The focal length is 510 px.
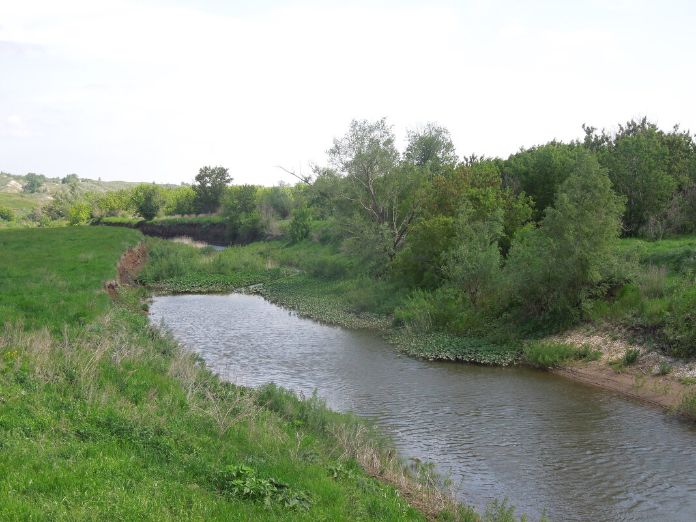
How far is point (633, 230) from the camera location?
27391mm

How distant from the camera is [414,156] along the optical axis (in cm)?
5303

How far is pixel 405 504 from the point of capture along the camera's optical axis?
7691 millimetres

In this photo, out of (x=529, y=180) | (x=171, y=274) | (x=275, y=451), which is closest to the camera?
(x=275, y=451)

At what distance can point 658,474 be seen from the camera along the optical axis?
10.2m

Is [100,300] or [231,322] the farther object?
[231,322]

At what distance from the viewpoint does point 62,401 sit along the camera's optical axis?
8.19 m

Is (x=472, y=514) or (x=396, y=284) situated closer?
(x=472, y=514)

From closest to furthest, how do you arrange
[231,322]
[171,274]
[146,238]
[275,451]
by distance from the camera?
[275,451], [231,322], [171,274], [146,238]

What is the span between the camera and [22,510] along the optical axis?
5.13 metres

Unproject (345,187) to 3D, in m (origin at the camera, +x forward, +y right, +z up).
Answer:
(32.88, -0.19, 4.71)

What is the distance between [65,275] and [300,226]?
1413 inches

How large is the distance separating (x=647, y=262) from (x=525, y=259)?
18.7 ft

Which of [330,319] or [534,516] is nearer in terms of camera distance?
[534,516]

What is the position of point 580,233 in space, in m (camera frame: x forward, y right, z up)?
(18.06, 8.16, 0.96)

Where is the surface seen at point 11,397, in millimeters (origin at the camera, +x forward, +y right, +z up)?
(7824, -5123, -2073)

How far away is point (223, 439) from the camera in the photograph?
28.0 ft

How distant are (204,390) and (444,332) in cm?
1224

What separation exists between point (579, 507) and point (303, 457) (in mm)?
4896

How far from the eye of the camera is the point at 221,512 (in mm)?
6117

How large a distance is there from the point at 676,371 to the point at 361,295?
53.1ft

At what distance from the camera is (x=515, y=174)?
1286 inches

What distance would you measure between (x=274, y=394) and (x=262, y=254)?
44.0 metres
